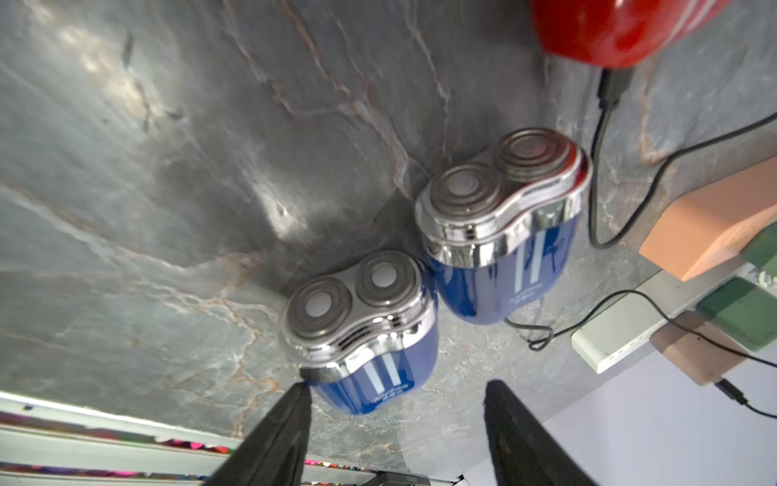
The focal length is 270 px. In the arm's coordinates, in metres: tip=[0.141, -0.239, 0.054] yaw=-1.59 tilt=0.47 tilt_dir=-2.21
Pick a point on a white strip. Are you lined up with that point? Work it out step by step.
White strip: pixel (540, 235)
Spot straight below the gripper: (388, 383)
Error right in the picture: about 0.054 m
Error up in the picture: about 0.045 m
Picture right, in the arm's axes = (cos(yaw), sin(yaw)) = (cos(-1.59), sin(-1.59)) = (-0.019, -1.000)
Picture up, in the arm's axes = (-sin(yaw), cos(yaw)) = (1.000, -0.019)
Move = error right * picture right + error up * picture up = 0.054 * (-0.019, -1.000) + 0.045 * (1.000, -0.019) = (0.044, -0.055) m
Goal = tip + move = (0.141, -0.239) + (0.044, -0.055) = (0.185, -0.294) m
Length of the move = sqrt(0.044^2 + (-0.055)^2) = 0.070 m
Lined up (within 0.02 m)? 0.070 >= 0.02, so no
